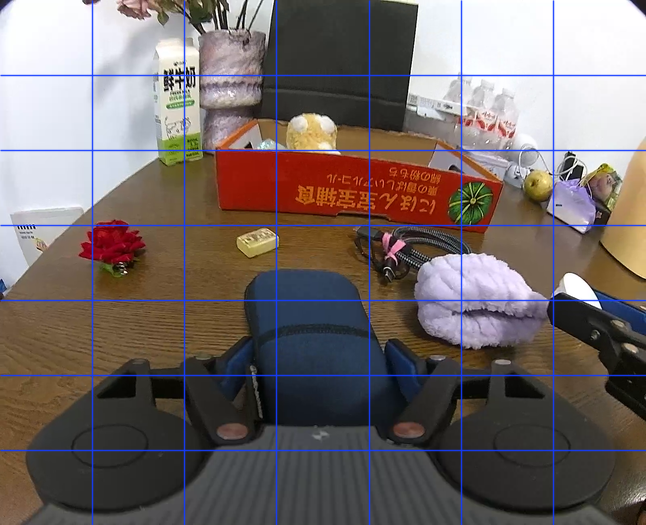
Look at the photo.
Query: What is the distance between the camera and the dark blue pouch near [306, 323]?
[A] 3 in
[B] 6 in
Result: [B]
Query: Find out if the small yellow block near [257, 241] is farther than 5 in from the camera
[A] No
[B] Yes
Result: [B]
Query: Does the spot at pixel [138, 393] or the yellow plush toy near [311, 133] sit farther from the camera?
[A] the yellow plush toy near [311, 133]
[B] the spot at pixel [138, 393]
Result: [A]
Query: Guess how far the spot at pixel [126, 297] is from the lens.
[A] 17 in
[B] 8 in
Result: [B]
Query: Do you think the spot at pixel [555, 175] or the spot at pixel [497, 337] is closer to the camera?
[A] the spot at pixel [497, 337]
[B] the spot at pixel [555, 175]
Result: [A]
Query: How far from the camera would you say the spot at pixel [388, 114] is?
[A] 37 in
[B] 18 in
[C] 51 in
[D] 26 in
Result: [B]
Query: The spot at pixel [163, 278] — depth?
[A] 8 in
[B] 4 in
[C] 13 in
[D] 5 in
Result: [A]
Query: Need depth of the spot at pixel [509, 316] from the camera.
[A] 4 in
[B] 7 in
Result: [B]
